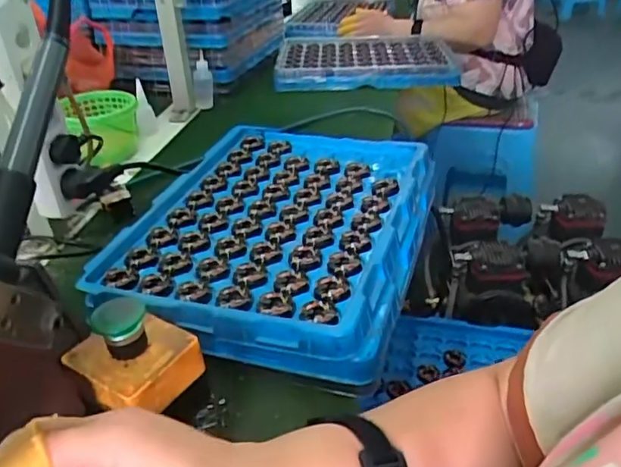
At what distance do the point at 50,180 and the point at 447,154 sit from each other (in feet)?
3.875

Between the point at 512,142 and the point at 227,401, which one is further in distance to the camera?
the point at 512,142

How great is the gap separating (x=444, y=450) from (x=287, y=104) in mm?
880

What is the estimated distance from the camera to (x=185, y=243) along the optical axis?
0.562 meters

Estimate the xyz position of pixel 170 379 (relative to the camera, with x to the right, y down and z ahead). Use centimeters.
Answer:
(-10.2, 10.5, 40.0)

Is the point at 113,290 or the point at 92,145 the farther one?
the point at 92,145

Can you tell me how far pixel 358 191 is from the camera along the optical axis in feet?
2.070

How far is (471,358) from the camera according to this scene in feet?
2.800

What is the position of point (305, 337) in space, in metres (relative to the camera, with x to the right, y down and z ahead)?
(-0.004, 0.080, 0.426)

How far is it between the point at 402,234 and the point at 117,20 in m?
0.829

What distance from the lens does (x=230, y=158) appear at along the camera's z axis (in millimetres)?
717

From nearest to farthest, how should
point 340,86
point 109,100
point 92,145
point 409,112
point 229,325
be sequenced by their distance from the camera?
1. point 229,325
2. point 92,145
3. point 109,100
4. point 340,86
5. point 409,112

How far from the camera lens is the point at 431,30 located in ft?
4.329

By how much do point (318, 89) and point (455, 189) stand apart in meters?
0.730

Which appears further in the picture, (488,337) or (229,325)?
(488,337)

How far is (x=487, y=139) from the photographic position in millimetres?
1551

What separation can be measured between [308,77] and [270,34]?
0.213 m

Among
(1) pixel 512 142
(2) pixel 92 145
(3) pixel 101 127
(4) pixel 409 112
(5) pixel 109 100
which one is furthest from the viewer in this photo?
(1) pixel 512 142

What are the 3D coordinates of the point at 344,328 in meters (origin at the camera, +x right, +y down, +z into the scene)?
(0.026, 0.072, 0.422)

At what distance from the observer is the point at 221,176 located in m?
0.676

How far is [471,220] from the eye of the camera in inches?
41.38

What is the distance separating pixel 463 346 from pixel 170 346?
1.902ft

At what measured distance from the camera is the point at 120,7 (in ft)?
3.584
